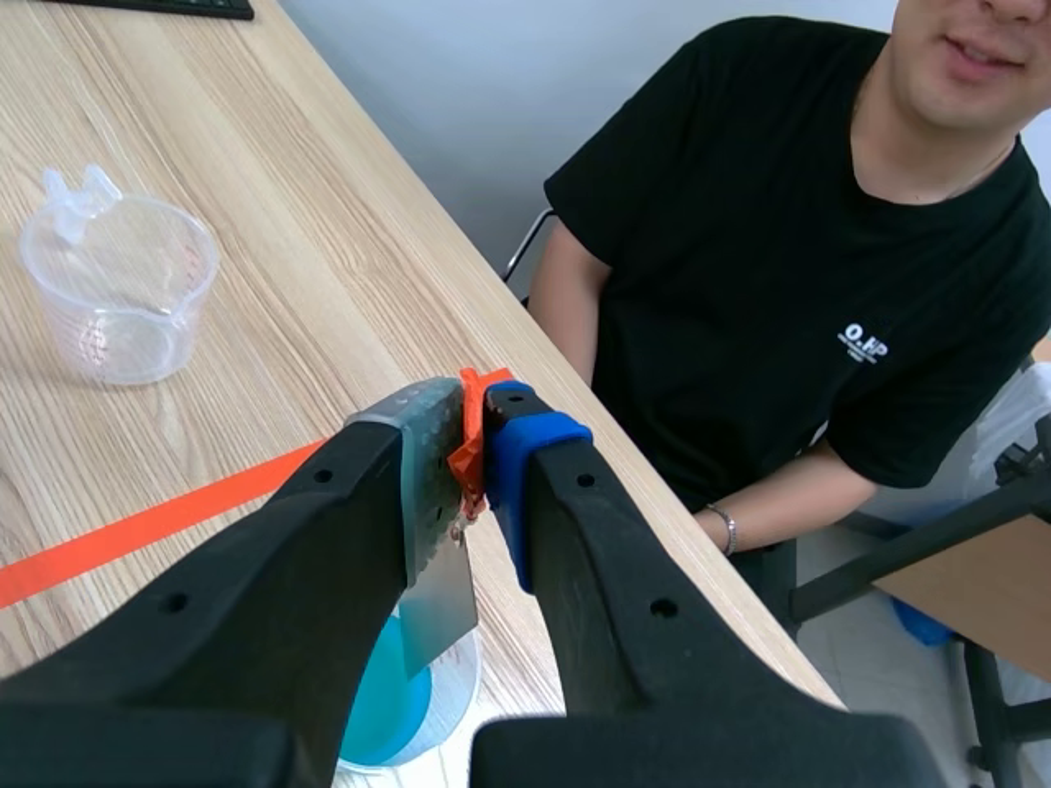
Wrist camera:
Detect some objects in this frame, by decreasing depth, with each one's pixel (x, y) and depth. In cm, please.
- white plastic bag: [966, 475], 143.9 cm
- clear plastic cup: [123, 283], 41.8 cm
- orange tape strip: [38, 572], 32.4 cm
- clear plastic cup: [452, 685], 32.1 cm
- orange tape strip: [465, 463], 11.8 cm

